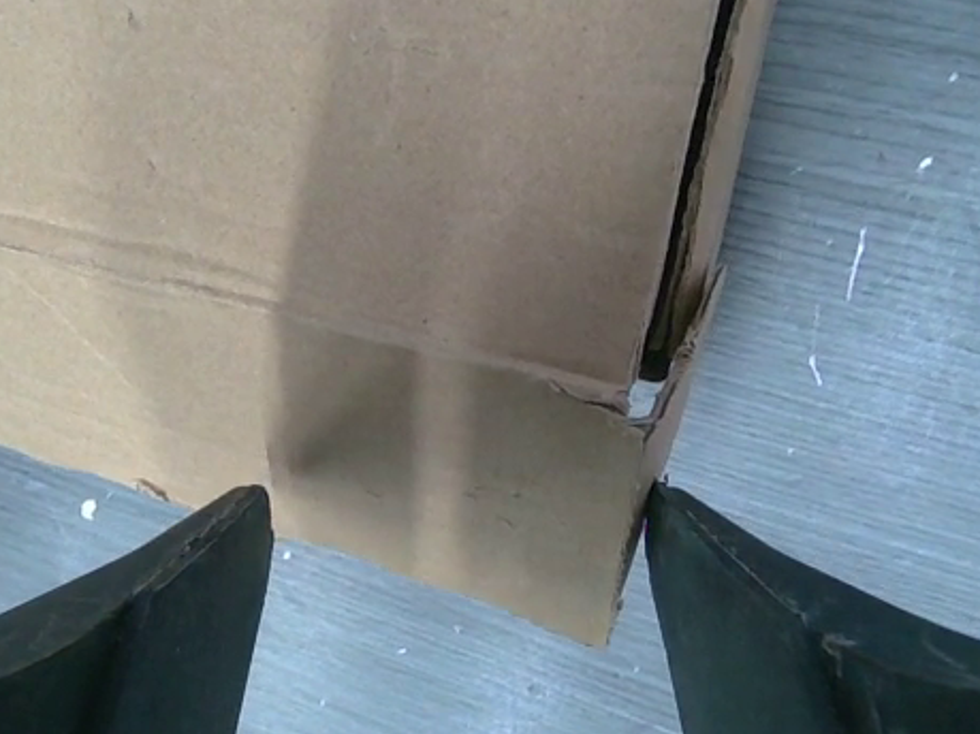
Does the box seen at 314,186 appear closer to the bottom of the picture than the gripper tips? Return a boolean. False.
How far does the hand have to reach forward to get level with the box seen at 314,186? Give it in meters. 0.016 m ahead.
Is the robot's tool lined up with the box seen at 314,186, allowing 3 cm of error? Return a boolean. false
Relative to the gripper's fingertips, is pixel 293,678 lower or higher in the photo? In the photo, pixel 293,678 appears lower than the gripper's fingertips.
